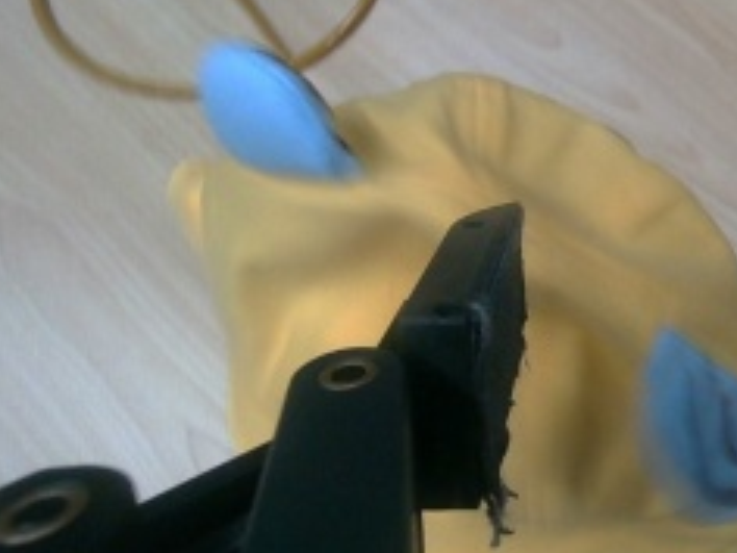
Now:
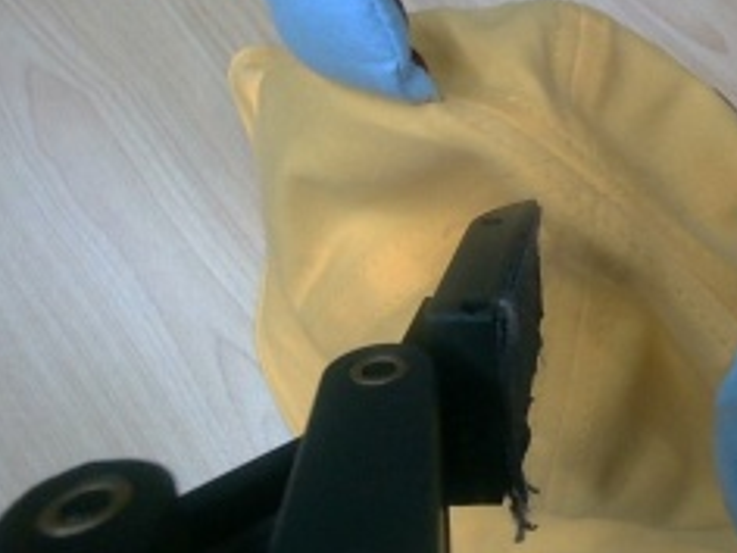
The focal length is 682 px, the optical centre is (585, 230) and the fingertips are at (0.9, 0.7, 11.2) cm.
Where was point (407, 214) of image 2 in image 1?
[352, 283]
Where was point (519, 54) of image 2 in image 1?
[427, 125]
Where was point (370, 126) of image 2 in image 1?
[308, 209]
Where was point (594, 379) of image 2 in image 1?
[545, 390]
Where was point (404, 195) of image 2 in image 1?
[346, 266]
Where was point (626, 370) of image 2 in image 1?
[573, 378]
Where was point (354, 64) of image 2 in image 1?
[289, 157]
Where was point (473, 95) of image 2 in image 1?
[393, 166]
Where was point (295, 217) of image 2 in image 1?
[250, 304]
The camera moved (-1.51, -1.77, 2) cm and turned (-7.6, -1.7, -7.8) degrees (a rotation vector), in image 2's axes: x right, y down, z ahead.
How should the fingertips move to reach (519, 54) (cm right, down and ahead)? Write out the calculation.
In image 1: (427, 125)
Lens distortion: small
With the camera's turn undone = (427, 125) rotated by (7.6, 1.7, 7.8) degrees = (466, 11)
Parallax in x = 466 - 519 = -53 px
Pixels from centre = 466 - 585 = -119 px
Depth = (focal length * move right - pixels from centre * move ahead) / parallax = (682 * (-1.51) - (-119) * 2) / (-53) = (-1029.82 - (-238)) / (-53) = -791.82 / (-53) = 14.9 cm
Right of the camera = (x - centre x) * depth / focal length = (519 - 585) * 14.9 / 682 = -1.4 cm
Down from the camera = (y - centre y) * depth / focal length = (54 - 230) * 14.9 / 682 = -3.8 cm
Offset = (right, down, depth) - fingertips = (-1.4, -3.8, 14.9) - (0.9, 0.7, 11.2) = (-2.3, -4.5, 3.7) cm
If I closed now, would that point be between the fingertips? no
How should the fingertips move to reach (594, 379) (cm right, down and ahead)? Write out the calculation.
In image 1: (545, 390)
Lens distortion: small
With the camera's turn undone = (545, 390) rotated by (7.6, 1.7, 7.8) degrees = (551, 292)
Parallax in y = 292 - 379 = -87 px
Pixels from centre = 292 - 230 = 62 px
Depth = (focal length * move down - pixels from centre * move ahead) / parallax = (682 * (-1.77) - 62 * 2) / (-87) = (-1207.14 - 124) / (-87) = -1331.14 / (-87) = 15.3 cm
Right of the camera = (x - centre x) * depth / focal length = (594 - 585) * 15.3 / 682 = 0.2 cm
Down from the camera = (y - centre y) * depth / focal length = (379 - 230) * 15.3 / 682 = 3.3 cm
Offset = (right, down, depth) - fingertips = (0.2, 3.3, 15.3) - (0.9, 0.7, 11.2) = (-0.7, 2.6, 4.1) cm
If I closed now, would that point be between the fingertips? no
